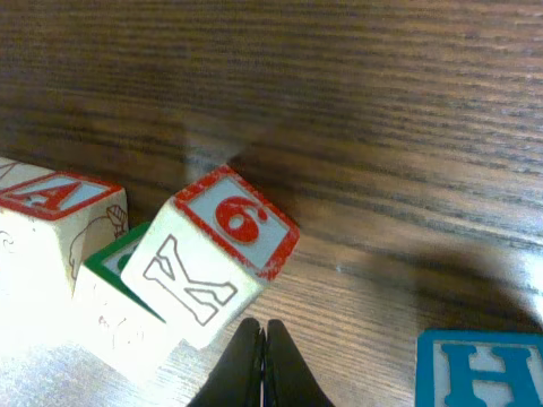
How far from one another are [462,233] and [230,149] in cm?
6.3

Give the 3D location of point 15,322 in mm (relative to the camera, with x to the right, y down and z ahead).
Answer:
(-129, 60, 180)

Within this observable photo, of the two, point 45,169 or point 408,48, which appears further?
point 45,169

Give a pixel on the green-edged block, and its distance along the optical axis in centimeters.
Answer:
[117,259], 10.3 centimeters

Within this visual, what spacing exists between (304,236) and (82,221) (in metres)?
0.06

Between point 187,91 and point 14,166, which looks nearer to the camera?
point 187,91

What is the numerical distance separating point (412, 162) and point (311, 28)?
1.54 inches

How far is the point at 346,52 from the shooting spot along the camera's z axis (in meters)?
0.08

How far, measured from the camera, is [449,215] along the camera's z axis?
0.293 feet

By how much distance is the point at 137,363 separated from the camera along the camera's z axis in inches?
4.11

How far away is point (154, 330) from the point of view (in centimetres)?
9.7

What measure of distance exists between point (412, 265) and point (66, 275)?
9.5 centimetres

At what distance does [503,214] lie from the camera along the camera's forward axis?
0.279ft

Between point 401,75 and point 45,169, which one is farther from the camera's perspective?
point 45,169

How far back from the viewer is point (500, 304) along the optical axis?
0.09 metres

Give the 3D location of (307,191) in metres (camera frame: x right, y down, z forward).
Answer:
(0.010, -0.003, 0.100)

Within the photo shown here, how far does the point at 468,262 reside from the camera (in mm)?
92

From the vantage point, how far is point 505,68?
75 millimetres
